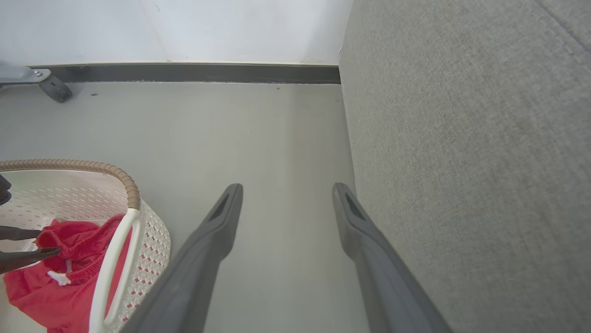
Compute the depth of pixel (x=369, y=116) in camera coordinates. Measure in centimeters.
Close to 25.5 cm.
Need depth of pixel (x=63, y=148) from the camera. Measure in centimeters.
46.3 cm, roughly.
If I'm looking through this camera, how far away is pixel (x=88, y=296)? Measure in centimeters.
Approximately 26.9 cm.
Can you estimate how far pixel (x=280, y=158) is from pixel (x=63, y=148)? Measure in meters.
Close to 0.472 m.
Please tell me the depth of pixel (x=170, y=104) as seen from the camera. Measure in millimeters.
It's 523 mm away.
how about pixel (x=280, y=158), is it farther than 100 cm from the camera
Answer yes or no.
no
